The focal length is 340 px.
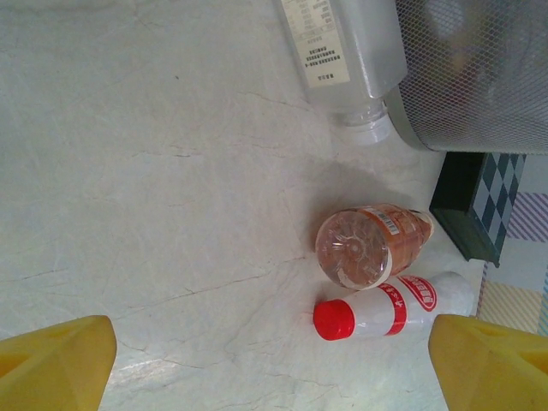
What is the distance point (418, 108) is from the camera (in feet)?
0.94

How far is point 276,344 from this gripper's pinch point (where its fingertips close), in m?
0.17

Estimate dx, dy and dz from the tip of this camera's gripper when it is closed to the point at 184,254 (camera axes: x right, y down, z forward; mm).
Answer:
(-49, -8, 99)

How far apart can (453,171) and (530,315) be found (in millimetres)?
380

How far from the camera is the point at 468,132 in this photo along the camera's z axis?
277 millimetres

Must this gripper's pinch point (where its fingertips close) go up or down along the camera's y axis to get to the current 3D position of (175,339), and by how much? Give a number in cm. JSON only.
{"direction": "down", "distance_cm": 4.2}

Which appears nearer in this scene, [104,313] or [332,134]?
[104,313]

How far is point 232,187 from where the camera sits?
209 millimetres

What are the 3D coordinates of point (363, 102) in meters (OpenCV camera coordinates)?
(0.060, -0.066, 0.212)

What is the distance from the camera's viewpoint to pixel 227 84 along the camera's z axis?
198mm

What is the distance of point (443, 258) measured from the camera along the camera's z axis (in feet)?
1.48

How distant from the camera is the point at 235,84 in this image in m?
0.20

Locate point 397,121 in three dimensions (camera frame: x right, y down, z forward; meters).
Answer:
(0.120, -0.080, 0.313)

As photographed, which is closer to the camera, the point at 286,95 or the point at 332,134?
the point at 286,95

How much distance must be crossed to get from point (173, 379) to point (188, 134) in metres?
0.14

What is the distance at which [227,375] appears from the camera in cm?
22.2

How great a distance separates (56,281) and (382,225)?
0.610 ft

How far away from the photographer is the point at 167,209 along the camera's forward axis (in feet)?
0.60

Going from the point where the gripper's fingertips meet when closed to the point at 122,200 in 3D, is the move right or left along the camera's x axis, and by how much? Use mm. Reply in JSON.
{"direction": "left", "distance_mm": 73}

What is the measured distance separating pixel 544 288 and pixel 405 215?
50.9 centimetres

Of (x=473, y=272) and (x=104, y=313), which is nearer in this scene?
(x=104, y=313)

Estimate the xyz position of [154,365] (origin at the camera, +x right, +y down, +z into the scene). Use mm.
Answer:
(-64, 88, 186)

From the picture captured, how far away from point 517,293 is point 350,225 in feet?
1.84

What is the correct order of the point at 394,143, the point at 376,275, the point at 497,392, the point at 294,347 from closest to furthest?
the point at 497,392 → the point at 376,275 → the point at 294,347 → the point at 394,143

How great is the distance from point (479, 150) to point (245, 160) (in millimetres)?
224

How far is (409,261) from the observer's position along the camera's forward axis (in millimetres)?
250

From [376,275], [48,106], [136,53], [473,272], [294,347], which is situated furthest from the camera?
[473,272]
